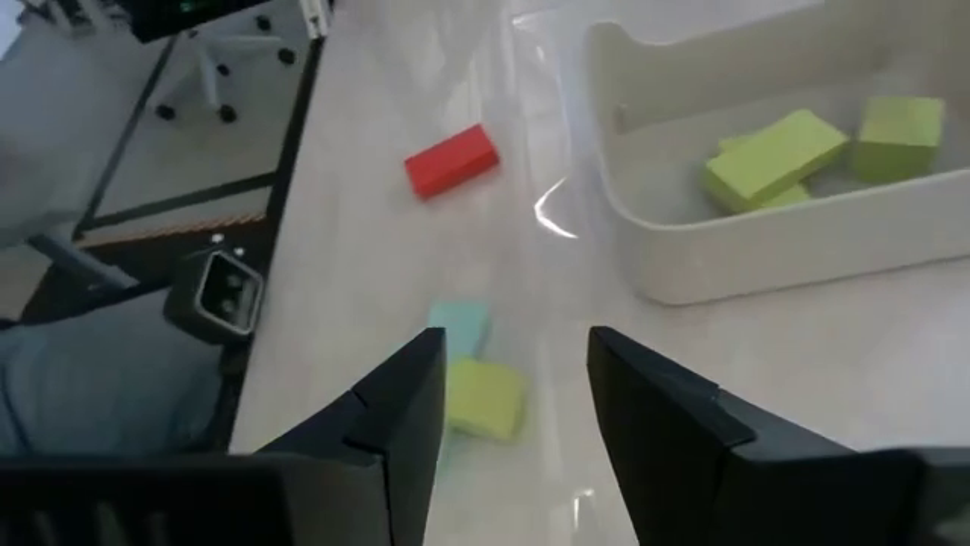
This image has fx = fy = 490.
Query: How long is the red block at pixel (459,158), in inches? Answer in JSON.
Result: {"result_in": 2.3}
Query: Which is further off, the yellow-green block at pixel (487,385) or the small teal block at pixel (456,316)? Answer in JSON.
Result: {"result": "small teal block"}
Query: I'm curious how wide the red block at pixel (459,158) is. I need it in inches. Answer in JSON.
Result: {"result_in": 1.2}
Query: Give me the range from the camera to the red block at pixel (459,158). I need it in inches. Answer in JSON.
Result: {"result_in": 12.9}
